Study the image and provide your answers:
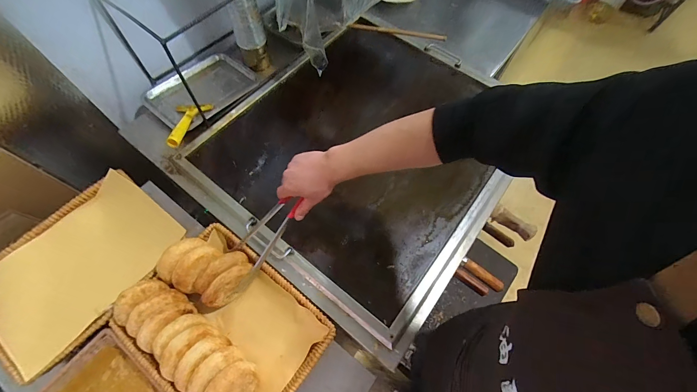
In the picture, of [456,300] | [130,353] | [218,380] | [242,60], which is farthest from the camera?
[456,300]

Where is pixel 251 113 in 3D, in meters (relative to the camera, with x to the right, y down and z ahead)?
(-0.272, -0.229, 0.832)

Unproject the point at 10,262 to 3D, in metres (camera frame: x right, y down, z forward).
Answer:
(-0.734, 0.144, 0.647)

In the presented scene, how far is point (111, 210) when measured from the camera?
710 millimetres

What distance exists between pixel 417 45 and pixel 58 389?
47.79 inches

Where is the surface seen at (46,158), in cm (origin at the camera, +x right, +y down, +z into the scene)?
(-81.8, -10.2, 80.7)

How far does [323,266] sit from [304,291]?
68 mm

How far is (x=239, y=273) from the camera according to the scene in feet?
2.05

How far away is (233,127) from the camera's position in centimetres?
81.6

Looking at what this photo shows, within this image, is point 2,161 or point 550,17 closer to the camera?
point 2,161

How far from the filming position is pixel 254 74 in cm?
89.6

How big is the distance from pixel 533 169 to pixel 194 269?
64.7 cm

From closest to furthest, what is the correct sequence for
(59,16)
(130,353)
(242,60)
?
(130,353) → (59,16) → (242,60)

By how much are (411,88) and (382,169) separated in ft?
1.91

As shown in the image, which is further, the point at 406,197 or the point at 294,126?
the point at 294,126

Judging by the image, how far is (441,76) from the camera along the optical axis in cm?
95.6

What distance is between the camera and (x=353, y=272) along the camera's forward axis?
681 millimetres

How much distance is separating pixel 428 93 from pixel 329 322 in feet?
2.46

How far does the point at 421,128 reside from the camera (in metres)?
0.46

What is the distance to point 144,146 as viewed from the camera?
790 mm

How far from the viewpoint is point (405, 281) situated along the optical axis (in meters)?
0.68

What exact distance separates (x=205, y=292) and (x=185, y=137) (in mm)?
412
